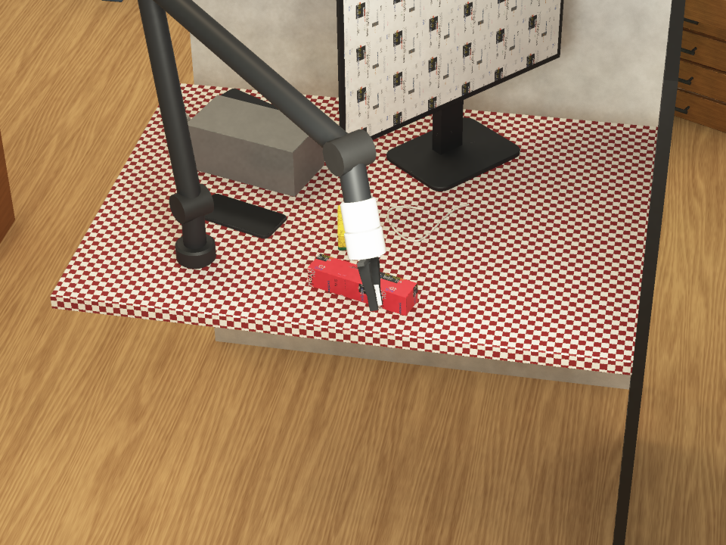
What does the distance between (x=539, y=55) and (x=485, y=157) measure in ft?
0.759

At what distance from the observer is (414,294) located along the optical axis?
2827 mm

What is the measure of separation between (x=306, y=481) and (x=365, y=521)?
0.591 feet

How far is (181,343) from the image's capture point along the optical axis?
4.088 m

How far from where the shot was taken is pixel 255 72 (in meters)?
2.531

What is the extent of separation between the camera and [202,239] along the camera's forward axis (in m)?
2.916

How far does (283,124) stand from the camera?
3.126 m

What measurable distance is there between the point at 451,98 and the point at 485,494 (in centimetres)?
97.1

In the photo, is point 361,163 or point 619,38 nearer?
point 361,163

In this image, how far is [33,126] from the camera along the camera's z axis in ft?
16.091

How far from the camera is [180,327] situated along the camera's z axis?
162.90 inches

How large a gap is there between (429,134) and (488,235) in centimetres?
33.9

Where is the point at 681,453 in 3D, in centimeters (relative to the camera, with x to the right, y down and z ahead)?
(71.4, 40.6, 375.2)

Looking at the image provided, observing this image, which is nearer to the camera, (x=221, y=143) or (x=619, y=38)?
(x=221, y=143)

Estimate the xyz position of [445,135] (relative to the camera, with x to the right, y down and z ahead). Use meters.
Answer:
(0.156, -0.261, 3.180)

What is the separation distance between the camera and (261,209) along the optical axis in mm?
3063

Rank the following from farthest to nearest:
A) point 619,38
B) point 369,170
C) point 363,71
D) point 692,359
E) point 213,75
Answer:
point 692,359 → point 213,75 → point 619,38 → point 369,170 → point 363,71

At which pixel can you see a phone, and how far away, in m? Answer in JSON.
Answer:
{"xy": [244, 216], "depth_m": 3.044}
